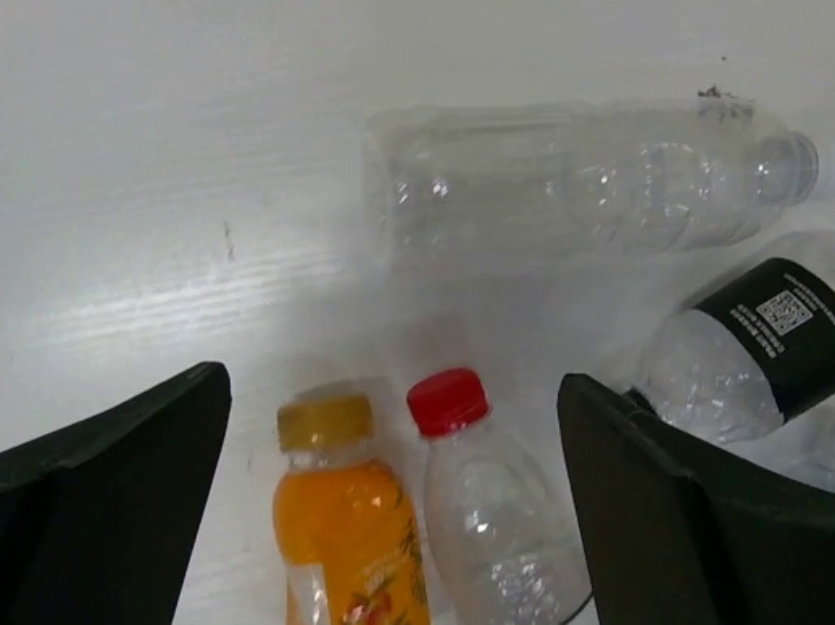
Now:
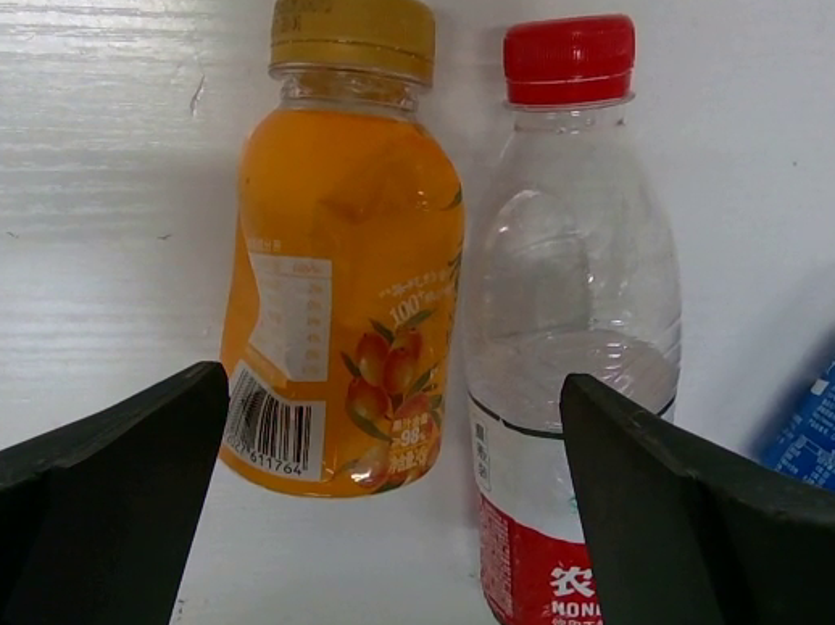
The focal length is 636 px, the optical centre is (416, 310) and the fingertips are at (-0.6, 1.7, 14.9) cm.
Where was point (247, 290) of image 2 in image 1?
[287, 586]
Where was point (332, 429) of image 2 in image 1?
out of view
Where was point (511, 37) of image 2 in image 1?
[410, 400]
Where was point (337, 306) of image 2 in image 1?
[330, 589]
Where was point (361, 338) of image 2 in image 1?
[349, 606]
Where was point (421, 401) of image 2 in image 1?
out of view
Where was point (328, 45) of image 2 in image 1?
[304, 438]
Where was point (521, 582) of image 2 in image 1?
out of view
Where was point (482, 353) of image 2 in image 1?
[451, 591]
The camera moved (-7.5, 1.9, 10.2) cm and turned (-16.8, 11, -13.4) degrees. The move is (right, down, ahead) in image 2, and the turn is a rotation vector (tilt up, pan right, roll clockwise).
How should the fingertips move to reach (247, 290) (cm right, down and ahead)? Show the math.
Match in image 1: (287, 586)
Lens distortion: small
Without the rotation = (287, 586) rotated by (16.8, -11, 13.4) degrees = (128, 346)
Disparity in x = 128 − 247 = -119 px
Pixels from centre = 128 − 416 = -288 px
Depth = (focal length × move right − pixels from centre × move ahead) / disparity = (636 × (-7.5) − (-288) × 10.2) / (-119) = (-4770 − (-2937.6)) / (-119) = -1832.4 / (-119) = 15.4 cm
Right of the camera = (x − centre x) × depth / focal length = (247 − 416) × 15.4 / 636 = -4.1 cm
Down from the camera = (y − centre y) × depth / focal length = (290 − 310) × 15.4 / 636 = -0.5 cm
Offset = (right, down, depth) − fingertips = (-4.1, -0.5, 15.4) − (-0.6, 1.7, 14.9) = (-3.5, -2.2, 0.5) cm
If I closed now, would that point be between the fingertips? no
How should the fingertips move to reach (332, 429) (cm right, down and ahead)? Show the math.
Match in image 1: out of view, so can't triangulate
Estimated depth ≈ 14.1 cm
Right of the camera = (x − centre x) × depth / focal length = (332 − 416) × 14.1 / 636 = -1.9 cm
Down from the camera = (y − centre y) × depth / focal length = (429 − 310) × 14.1 / 636 = 2.6 cm
Offset = (right, down, depth) − fingertips = (-1.9, 2.6, 14.1) − (-0.6, 1.7, 14.9) = (-1.3, 0.9, -0.8) cm
If I closed now, would that point be between the fingertips? yes
